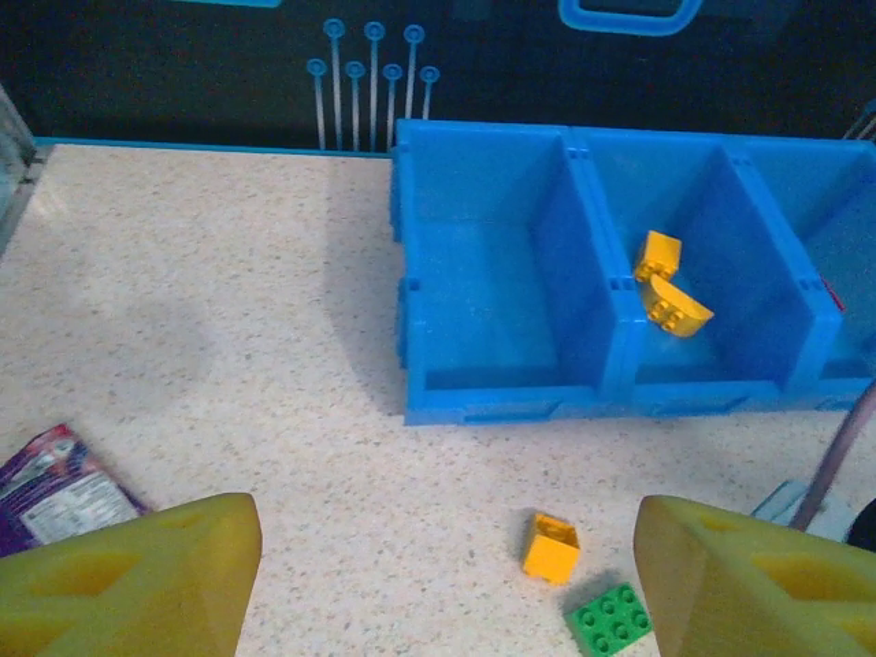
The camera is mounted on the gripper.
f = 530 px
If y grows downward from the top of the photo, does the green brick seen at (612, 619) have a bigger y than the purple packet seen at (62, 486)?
yes

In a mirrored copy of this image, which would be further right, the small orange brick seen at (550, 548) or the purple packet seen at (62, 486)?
the purple packet

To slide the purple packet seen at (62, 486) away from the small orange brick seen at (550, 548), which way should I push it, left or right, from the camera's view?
left

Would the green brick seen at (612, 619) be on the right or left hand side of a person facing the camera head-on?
left

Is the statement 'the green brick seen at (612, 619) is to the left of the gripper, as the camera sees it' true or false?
false

